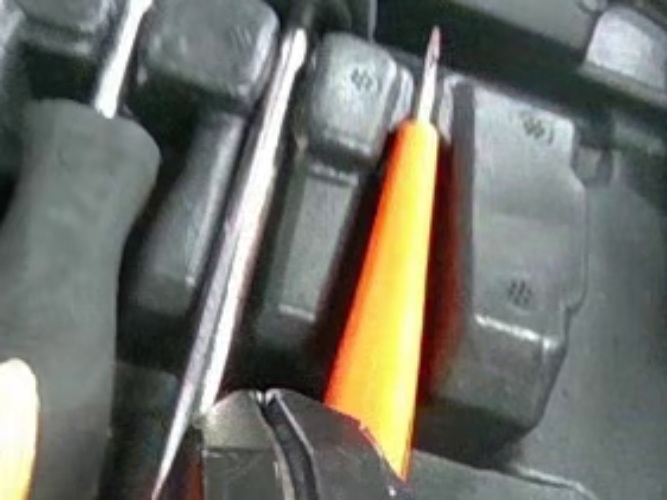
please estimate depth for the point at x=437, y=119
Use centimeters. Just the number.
13.8
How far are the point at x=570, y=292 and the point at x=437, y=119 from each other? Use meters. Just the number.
0.030
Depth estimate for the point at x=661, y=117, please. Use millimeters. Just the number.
174
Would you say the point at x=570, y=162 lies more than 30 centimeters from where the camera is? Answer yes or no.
no
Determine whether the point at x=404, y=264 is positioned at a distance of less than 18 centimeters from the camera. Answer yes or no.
yes
